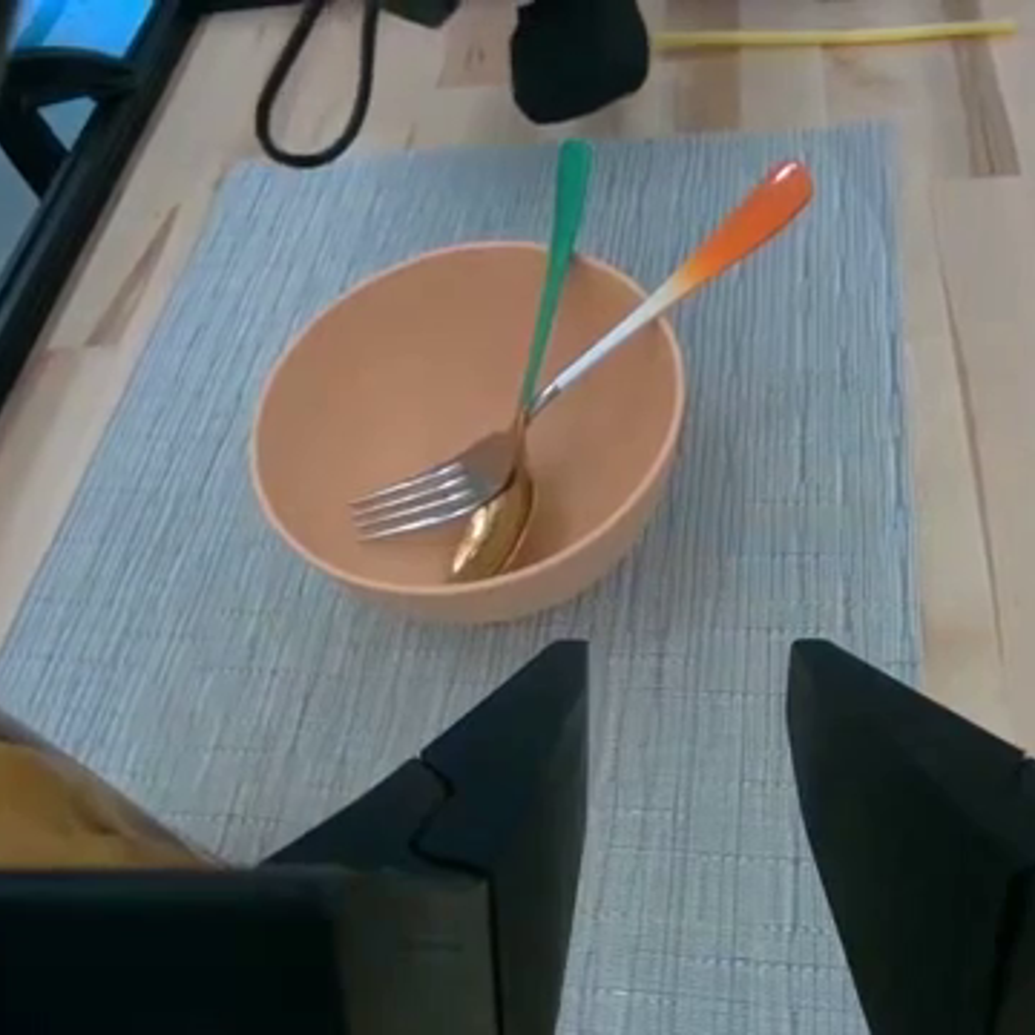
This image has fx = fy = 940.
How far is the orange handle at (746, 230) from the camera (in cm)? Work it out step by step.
Real size ≈ 5.2 cm
Opposite edges: (688, 289), (806, 171)
Apparent size = √((806 - 688)² + (289 - 171)²) = 167 px
Distance = focal length · real size / apparent size = 940 · 5.2 / 167 = 29.3 cm
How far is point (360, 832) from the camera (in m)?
0.063
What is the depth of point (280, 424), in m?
0.326
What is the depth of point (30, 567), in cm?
39.1
